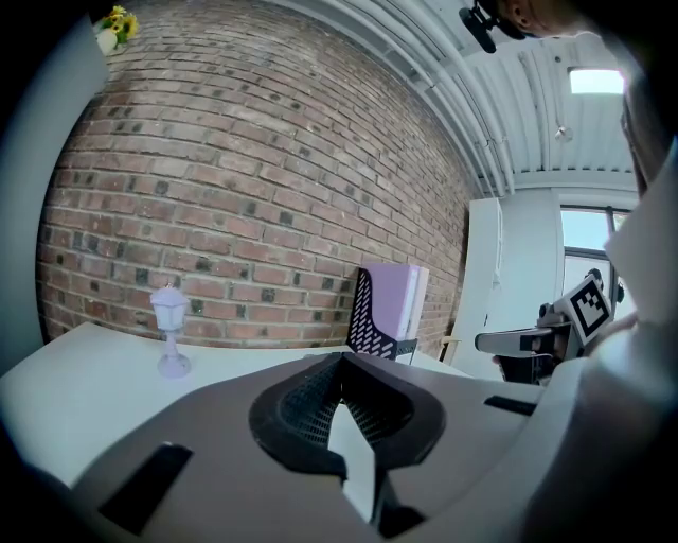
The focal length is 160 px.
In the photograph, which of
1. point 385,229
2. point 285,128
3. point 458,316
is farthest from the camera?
point 458,316

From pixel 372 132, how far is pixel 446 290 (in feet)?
3.863

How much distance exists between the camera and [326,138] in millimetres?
483

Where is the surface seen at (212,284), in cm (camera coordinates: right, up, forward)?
(-34.3, -3.6, 36.1)

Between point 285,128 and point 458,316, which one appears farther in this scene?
point 458,316

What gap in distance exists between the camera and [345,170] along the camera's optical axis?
0.540 meters

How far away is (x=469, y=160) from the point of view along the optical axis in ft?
4.442

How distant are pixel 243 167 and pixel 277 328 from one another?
1.614ft

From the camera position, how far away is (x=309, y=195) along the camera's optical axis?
482mm

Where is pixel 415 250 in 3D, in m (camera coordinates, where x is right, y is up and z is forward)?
(0.412, 0.113, 0.821)

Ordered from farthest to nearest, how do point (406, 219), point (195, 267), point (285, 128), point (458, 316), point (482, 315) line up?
point (458, 316)
point (482, 315)
point (406, 219)
point (285, 128)
point (195, 267)

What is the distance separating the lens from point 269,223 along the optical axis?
429 millimetres

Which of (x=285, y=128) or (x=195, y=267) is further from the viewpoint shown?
(x=285, y=128)

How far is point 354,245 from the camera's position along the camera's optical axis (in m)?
0.595

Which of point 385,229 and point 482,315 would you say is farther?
point 482,315

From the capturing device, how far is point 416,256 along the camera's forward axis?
2.735 ft

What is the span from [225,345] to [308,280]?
0.326 meters

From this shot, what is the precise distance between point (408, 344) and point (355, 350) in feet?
0.726

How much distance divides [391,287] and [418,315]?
11.1 cm

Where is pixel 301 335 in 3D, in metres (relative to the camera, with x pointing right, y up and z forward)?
(-0.133, -0.219, 0.515)

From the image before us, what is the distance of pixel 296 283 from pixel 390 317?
0.300 metres

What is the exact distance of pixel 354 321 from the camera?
1.917 ft

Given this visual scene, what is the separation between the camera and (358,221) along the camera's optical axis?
0.595m
